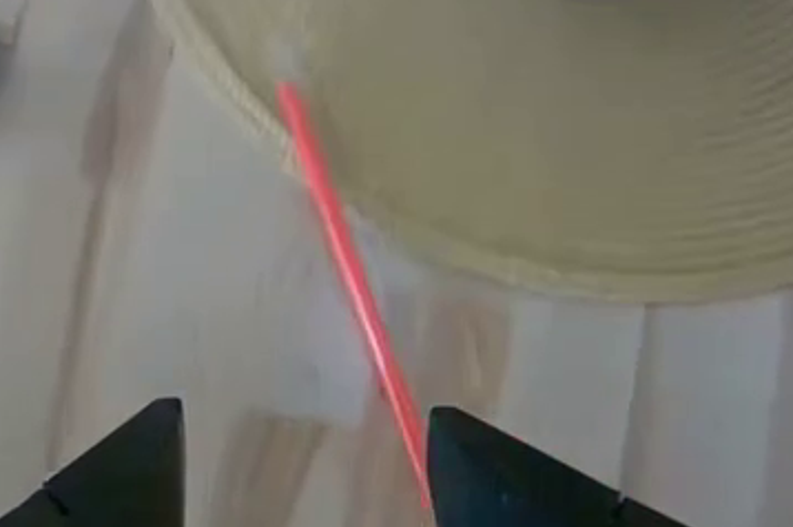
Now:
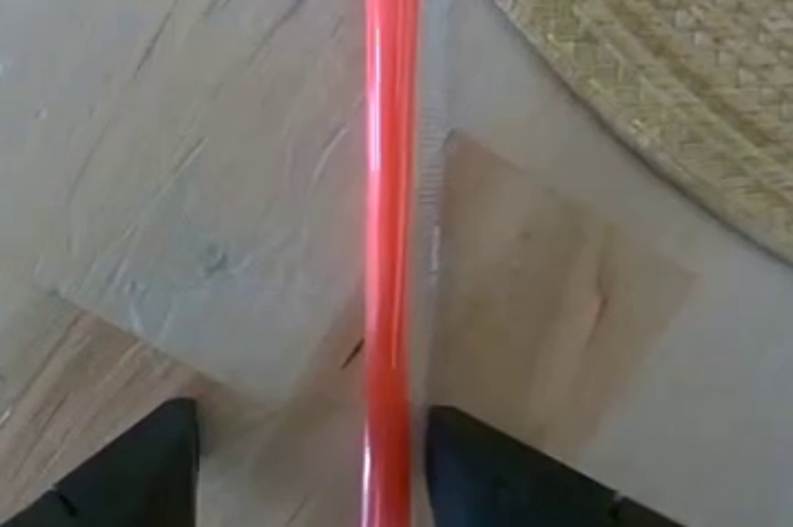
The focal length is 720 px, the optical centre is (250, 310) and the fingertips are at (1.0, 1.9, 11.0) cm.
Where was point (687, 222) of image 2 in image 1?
[495, 291]
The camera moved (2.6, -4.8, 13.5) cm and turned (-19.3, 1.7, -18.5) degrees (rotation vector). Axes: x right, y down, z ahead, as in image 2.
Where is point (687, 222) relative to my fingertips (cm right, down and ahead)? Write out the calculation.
In image 1: (495, 291)
Lens distortion: small
Without the rotation = (495, 291) rotated by (19.3, -1.7, 18.5) degrees = (516, 124)
Disparity in x = 516 - 687 = -171 px
Pixels from centre = 516 - 250 = 266 px
Depth = (focal length · move right - pixels from centre · move ahead) / disparity = (720 · 2.6 - 266 · 13.5) / (-171) = (1872 - 3591) / (-171) = -1719 / (-171) = 10.1 cm
Right of the camera = (x - centre x) · depth / focal length = (687 - 250) · 10.1 / 720 = 6.1 cm
Down from the camera = (y - centre y) · depth / focal length = (222 - 310) · 10.1 / 720 = -1.2 cm
From the fingertips = (right, down, depth) - fingertips = (6.1, -1.2, 10.1) - (1.0, 1.9, 11.0) = (5.1, -3.1, -0.9) cm
If I closed now, would that point be between the fingertips? no
